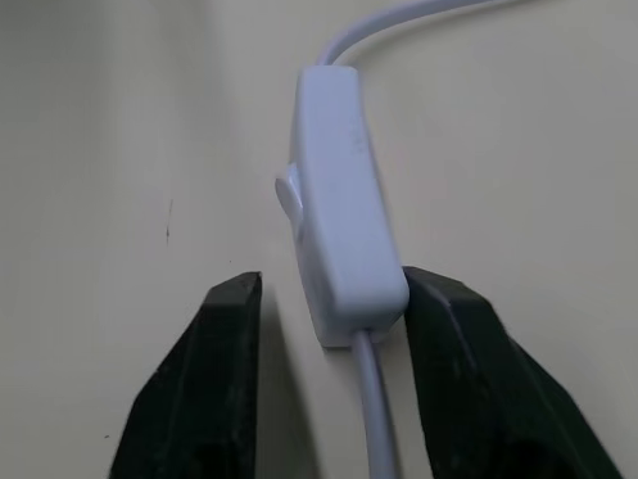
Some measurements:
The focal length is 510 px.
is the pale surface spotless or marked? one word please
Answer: marked
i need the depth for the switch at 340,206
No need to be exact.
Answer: About 10cm
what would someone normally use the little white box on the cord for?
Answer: it's normally used to turn a lamp or other electrical device on and off.
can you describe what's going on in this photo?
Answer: a white inline switch on a thin white cord sits over a plain pale surface. two dark gripper fingers come in from the bottom, one on each side of the cord. there are a few small dark marks on the surface.
